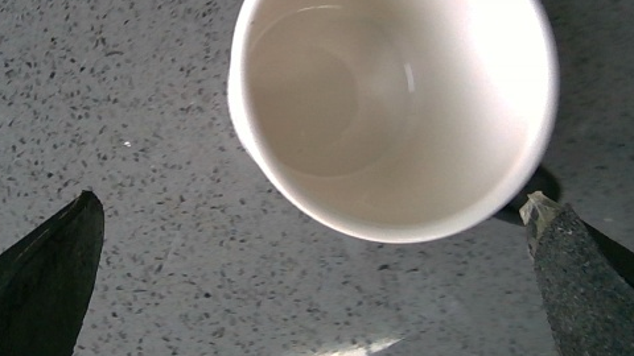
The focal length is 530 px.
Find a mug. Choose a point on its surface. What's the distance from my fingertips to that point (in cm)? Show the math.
Where the fingertips would meet: pixel (310, 212), depth: about 10.2 cm
Mug: pixel (392, 83), depth: about 23.1 cm
Forward = object depth - fingertip depth = 23.1 - 10.2 = 12.9 cm
Right of the fingertips: about 4.7 cm
Down from the fingertips: about -2.9 cm
Distance = sqrt(forward^2 + right^2 + down^2) = sqrt(12.9^2 + 4.7^2 + (-2.9)^2) = 14.0 cm
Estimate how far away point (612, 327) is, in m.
0.079
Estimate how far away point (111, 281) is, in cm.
21.6
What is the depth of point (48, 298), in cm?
8.0
